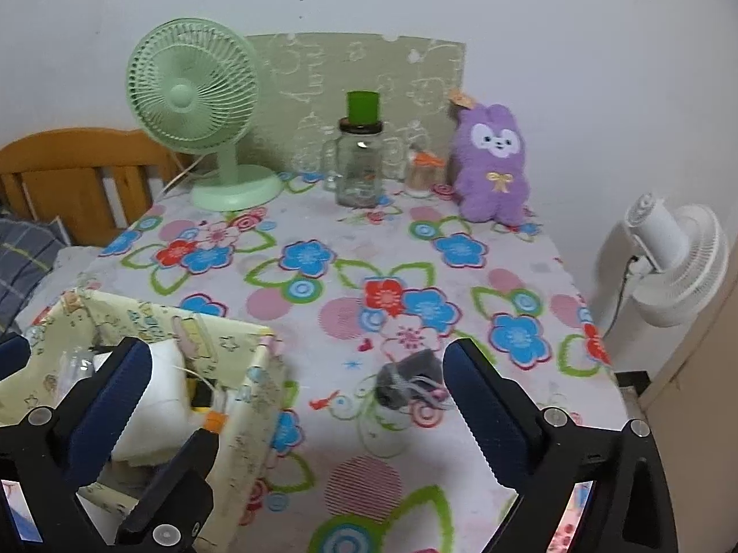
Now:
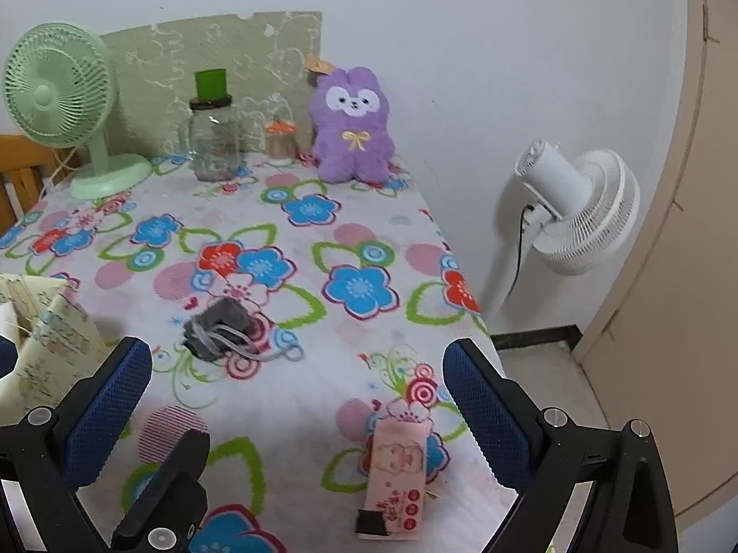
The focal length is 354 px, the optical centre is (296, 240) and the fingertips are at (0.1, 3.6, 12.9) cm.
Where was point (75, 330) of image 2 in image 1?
[273, 383]
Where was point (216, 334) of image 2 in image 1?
[414, 385]
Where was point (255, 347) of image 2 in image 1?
[436, 394]
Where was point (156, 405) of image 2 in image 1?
[344, 454]
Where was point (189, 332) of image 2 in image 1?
[387, 382]
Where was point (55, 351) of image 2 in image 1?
[259, 410]
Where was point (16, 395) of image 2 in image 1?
[228, 470]
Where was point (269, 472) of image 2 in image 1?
[456, 517]
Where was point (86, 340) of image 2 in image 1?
[277, 390]
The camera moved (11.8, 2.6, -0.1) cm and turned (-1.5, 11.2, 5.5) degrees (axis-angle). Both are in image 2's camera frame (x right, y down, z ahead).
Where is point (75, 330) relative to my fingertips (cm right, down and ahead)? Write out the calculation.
Match in image 1: (273, 383)
Lens distortion: too large to triangulate
Estimated depth ≈ 22.8 cm
Right of the camera ≈ -17.1 cm
Down from the camera ≈ 7.0 cm
Offset = (right, down, depth) - fingertips = (-17.1, 7.0, 22.8) - (0.1, 3.6, 12.9) = (-17.2, 3.4, 9.9) cm
Between the fingers? no
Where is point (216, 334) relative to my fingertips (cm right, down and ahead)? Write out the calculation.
Match in image 1: (414, 385)
Lens distortion: too large to triangulate
Estimated depth ≈ 27.2 cm
Right of the camera ≈ -6.4 cm
Down from the camera ≈ 7.6 cm
Offset = (right, down, depth) - fingertips = (-6.4, 7.6, 27.2) - (0.1, 3.6, 12.9) = (-6.5, 4.0, 14.3) cm
Between the fingers? no
